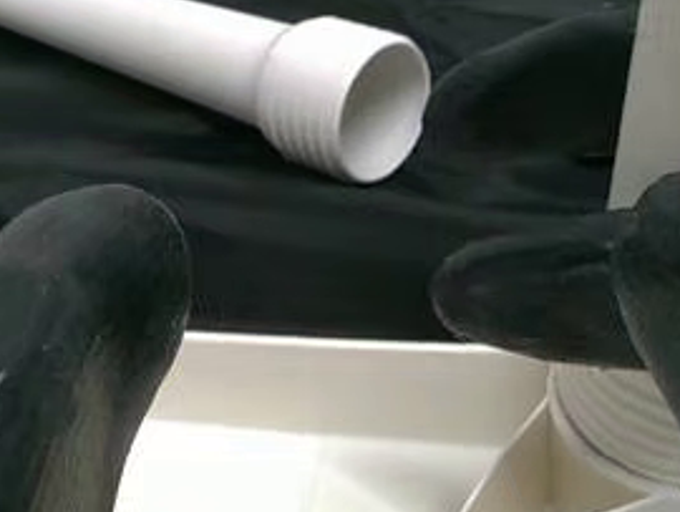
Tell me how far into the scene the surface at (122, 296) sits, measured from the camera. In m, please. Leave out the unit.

0.080

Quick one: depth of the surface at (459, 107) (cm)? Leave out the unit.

19.9

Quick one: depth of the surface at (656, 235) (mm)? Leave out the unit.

93

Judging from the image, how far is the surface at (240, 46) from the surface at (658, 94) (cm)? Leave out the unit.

19.6

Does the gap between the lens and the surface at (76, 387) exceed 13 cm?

No.

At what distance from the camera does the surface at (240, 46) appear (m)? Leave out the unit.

0.319

